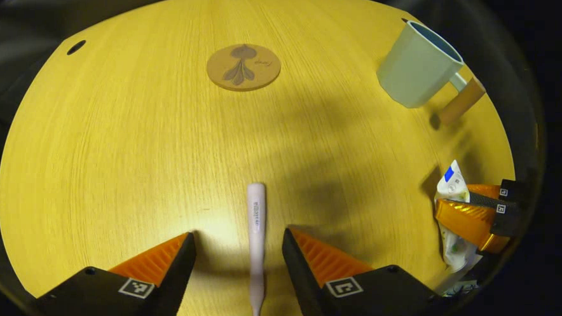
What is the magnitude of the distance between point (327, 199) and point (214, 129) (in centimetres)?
12.2

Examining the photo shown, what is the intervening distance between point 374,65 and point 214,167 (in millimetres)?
264

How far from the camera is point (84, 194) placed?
0.132 m

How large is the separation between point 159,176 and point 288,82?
0.170 m

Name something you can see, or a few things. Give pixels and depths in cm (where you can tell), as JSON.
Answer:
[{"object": "table", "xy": [119, 128], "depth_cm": 16.5}, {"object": "toothbrush", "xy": [255, 236], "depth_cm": 14.3}, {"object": "coaster", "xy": [243, 67], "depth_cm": 21.4}, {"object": "cup", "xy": [418, 73]}]

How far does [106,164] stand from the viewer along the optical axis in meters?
0.149

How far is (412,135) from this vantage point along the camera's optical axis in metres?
0.207

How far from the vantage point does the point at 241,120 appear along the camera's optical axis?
0.188 meters

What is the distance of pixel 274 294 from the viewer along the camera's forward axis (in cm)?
13.3

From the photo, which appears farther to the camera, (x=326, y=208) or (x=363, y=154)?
(x=363, y=154)

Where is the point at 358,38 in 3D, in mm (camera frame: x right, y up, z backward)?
(146, 226, -277)

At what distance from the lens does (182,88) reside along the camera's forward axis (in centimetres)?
19.3

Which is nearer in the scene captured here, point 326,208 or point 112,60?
point 326,208

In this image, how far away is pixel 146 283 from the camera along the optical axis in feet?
0.195

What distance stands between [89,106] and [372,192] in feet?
1.115

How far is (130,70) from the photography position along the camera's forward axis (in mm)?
195

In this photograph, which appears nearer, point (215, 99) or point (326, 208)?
point (326, 208)

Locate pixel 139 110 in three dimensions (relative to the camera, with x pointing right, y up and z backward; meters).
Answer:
(-0.148, 0.058, -0.176)
